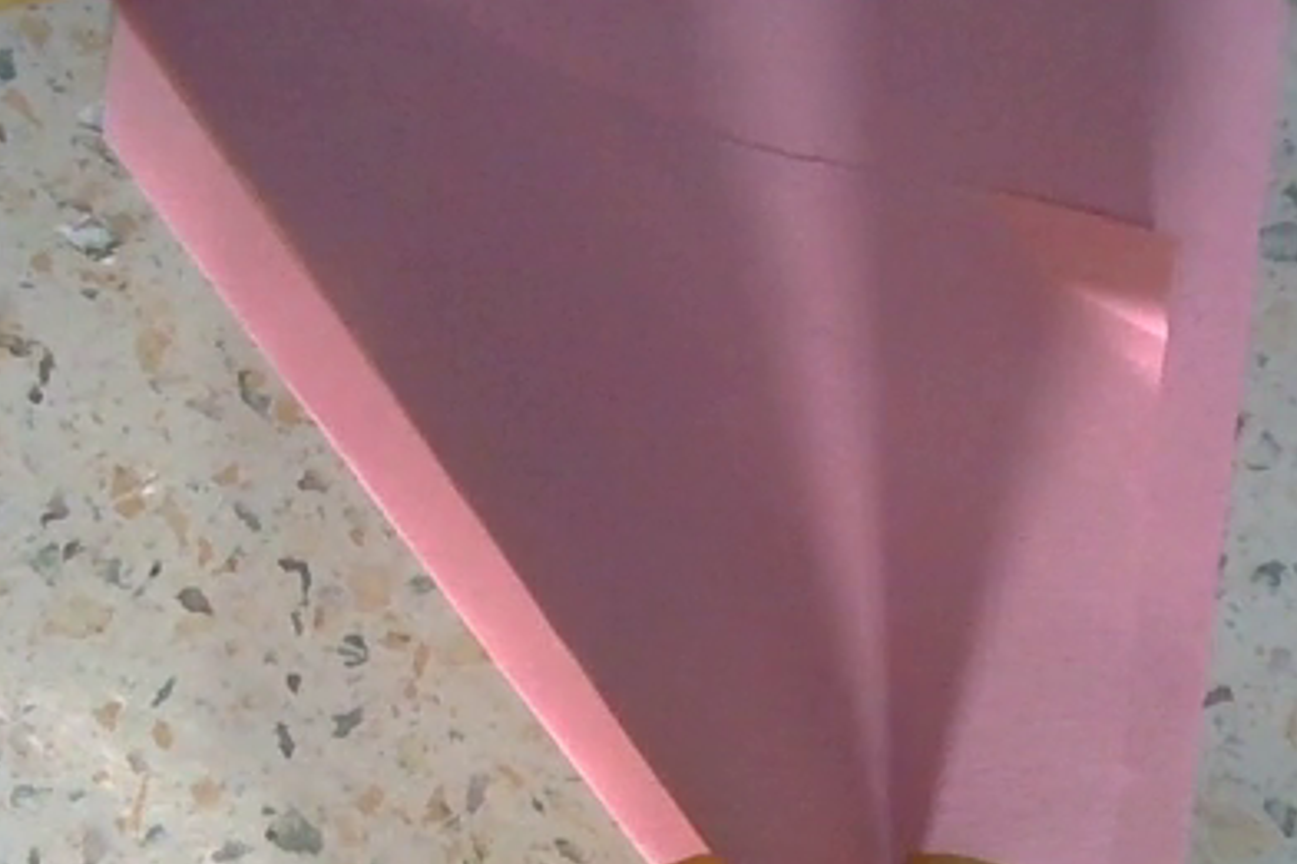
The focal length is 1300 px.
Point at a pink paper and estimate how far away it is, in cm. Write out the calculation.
Location: (693, 64)
Endpoints: (245, 321), (1234, 411)
Apparent span = sqrt((1234 - 245)^2 + (411 - 321)^2) = 993 px
Actual span ≈ 8.2 cm
Depth = focal length * actual span / apparent span = 1300 * 8.2 / 993 = 10.7 cm
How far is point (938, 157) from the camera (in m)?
0.104
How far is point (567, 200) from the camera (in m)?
0.102
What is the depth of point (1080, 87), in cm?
10.5
